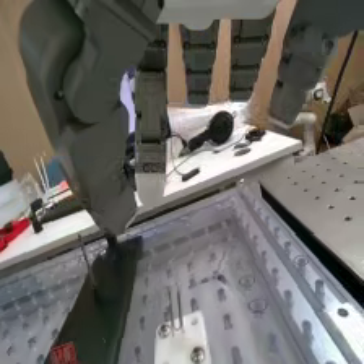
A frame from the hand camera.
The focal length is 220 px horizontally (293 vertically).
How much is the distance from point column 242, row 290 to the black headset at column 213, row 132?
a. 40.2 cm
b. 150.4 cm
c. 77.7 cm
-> c
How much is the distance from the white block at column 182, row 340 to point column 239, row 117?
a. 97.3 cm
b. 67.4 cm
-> a
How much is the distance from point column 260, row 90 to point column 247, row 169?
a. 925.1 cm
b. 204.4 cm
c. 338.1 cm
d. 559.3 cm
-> b
